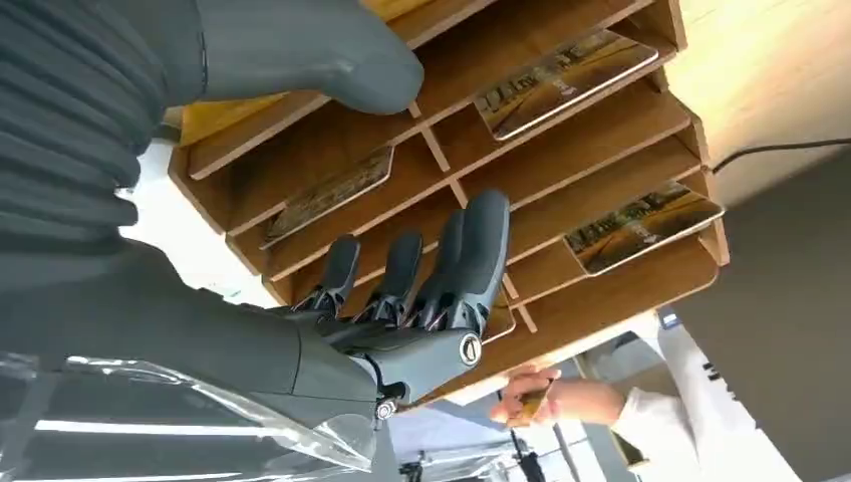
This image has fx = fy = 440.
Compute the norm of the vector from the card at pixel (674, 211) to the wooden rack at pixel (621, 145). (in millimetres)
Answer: Roughly 35mm.
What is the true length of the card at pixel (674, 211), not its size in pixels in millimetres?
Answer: Roughly 55mm.
